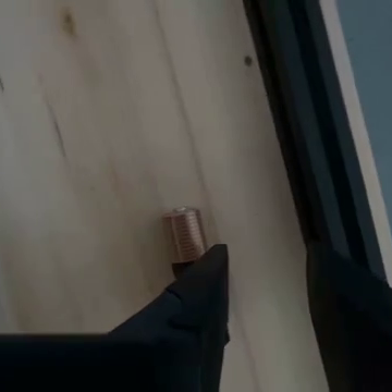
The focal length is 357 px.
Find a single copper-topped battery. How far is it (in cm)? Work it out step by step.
Location: (185, 235)
Endpoints: (168, 238), (202, 231)
Apparent size = sqrt((202 - 168)**2 + (238 - 231)**2) = 35 px
True size ~ 1.3 cm
Distance = focal length * true size / apparent size = 357 * 1.3 / 35 = 13.3 cm
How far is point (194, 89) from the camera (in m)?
0.13
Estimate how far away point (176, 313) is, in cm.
6.4
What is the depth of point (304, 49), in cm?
12.5
